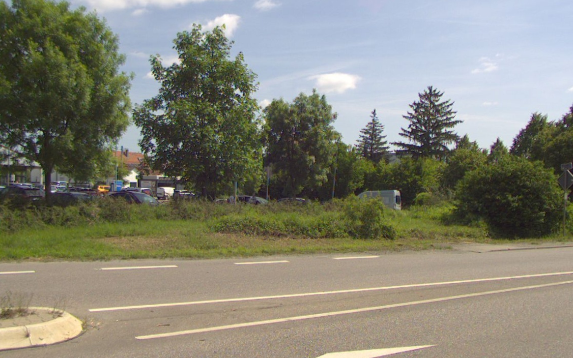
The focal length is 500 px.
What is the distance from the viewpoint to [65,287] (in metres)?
7.72

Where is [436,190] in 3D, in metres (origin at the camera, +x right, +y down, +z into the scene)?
(11.90, 0.95, 42.12)

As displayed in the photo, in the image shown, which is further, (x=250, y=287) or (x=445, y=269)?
(x=445, y=269)

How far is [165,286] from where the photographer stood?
799cm

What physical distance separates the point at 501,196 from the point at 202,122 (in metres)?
17.0

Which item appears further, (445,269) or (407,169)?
(407,169)

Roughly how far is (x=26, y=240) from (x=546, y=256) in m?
14.3

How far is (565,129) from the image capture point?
4288 centimetres

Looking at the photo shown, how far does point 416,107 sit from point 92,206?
66.7 m

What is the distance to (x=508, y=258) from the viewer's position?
45.4 feet

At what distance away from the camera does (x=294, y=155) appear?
32538 mm

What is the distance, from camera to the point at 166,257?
12045 mm

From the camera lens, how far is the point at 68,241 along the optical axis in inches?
539

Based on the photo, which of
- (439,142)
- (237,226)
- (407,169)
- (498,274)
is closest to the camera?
(498,274)

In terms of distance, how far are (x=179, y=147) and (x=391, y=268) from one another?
16.2m

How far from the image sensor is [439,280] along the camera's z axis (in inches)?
378

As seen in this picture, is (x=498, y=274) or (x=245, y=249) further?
(x=245, y=249)

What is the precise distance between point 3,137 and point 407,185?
4607 cm

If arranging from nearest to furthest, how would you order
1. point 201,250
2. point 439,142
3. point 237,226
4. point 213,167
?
point 201,250 → point 237,226 → point 213,167 → point 439,142

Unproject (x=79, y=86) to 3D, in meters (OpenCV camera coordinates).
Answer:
(-6.66, -2.86, 15.60)

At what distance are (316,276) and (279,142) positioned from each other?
24.1 metres

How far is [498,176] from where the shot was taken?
3152cm

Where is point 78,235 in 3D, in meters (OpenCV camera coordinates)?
(-6.23, 1.61, 14.37)
